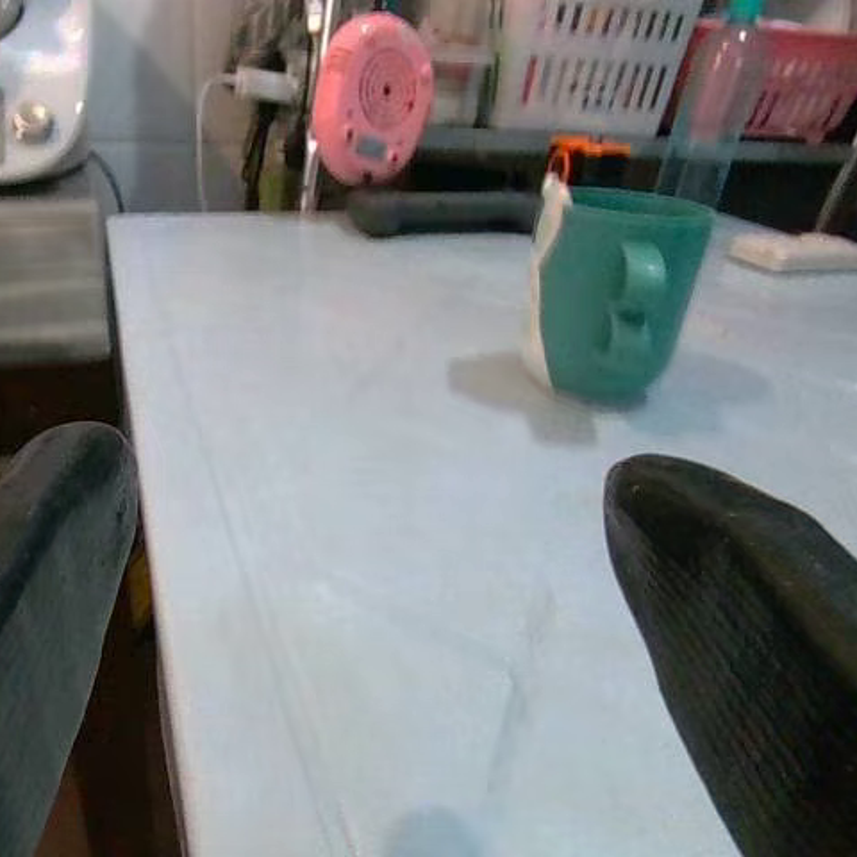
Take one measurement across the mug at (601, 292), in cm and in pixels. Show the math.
Actual size ≈ 7.4 cm
Opposite edges: (531, 279), (687, 309)
Size in the image = √((687 − 531)² + (309 − 279)²) = 159 px
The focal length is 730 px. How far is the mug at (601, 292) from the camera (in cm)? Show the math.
Distance = focal length × actual size / size in the image = 730 × 7.4 / 159 = 34.0 cm
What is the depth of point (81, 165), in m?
0.89
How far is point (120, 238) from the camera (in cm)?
63.9
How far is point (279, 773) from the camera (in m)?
0.17
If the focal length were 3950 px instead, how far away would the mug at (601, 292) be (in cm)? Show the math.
Distance = focal length × actual size / size in the image = 3950 × 7.4 / 159 = 183.8 cm
